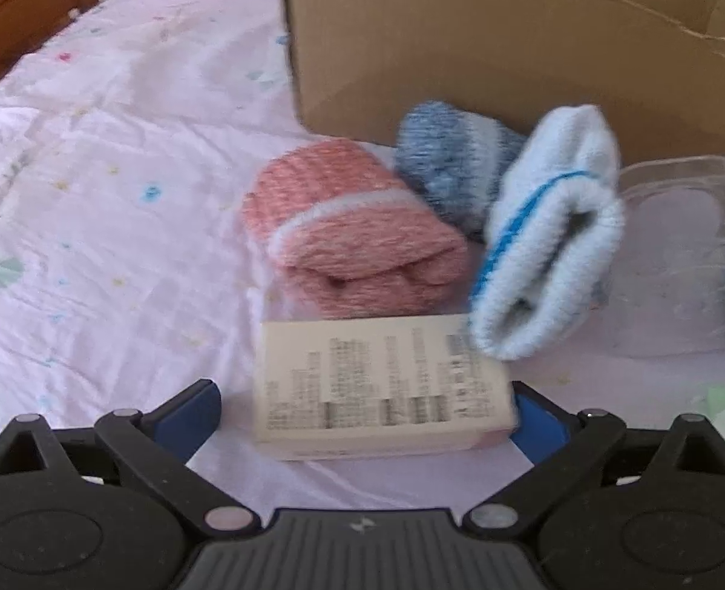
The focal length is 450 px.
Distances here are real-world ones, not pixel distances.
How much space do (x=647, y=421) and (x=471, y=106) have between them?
0.153 metres

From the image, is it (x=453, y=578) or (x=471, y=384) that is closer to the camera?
(x=453, y=578)

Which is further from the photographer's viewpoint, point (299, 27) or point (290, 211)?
point (299, 27)

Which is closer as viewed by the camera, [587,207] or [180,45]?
[587,207]

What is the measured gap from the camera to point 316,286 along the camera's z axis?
140 mm

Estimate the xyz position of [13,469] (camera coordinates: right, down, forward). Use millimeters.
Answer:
(-69, 35, 64)

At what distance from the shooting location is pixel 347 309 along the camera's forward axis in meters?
0.142

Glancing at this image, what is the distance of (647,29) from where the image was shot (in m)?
0.123

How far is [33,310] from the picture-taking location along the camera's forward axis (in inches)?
6.63

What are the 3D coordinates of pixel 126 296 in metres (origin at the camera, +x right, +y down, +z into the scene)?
(-0.101, 0.001, 0.174)

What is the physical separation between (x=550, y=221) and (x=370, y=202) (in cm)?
6.4

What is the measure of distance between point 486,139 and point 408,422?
11.1cm

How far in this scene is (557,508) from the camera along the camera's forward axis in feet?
0.204

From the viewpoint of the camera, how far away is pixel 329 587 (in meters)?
0.044

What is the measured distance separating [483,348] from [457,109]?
11.4 centimetres

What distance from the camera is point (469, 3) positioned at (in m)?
0.143

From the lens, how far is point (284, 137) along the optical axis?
22.7 cm
